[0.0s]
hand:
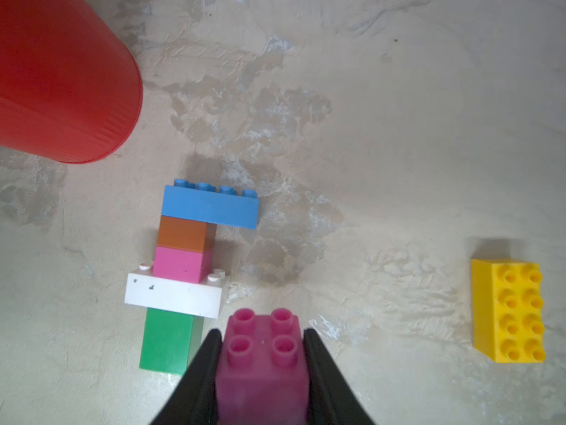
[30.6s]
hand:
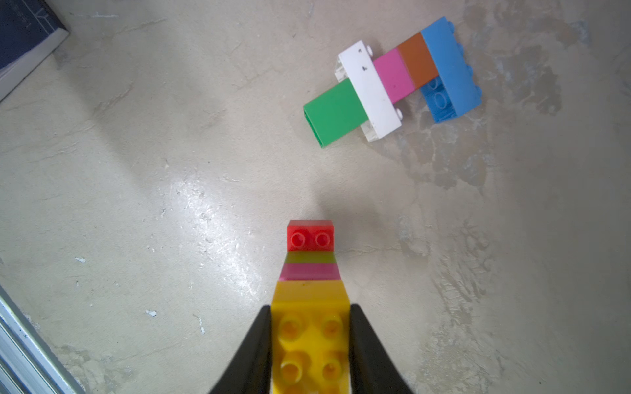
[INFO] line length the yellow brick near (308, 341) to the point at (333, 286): 2 cm
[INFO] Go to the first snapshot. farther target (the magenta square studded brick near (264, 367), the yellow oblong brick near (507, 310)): the yellow oblong brick
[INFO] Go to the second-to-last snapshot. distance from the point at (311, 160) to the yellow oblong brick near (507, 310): 17 cm
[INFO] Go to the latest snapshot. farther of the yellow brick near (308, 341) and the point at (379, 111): the point at (379, 111)
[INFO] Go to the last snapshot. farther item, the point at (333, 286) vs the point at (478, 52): the point at (478, 52)
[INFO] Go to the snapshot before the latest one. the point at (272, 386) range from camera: 7 cm
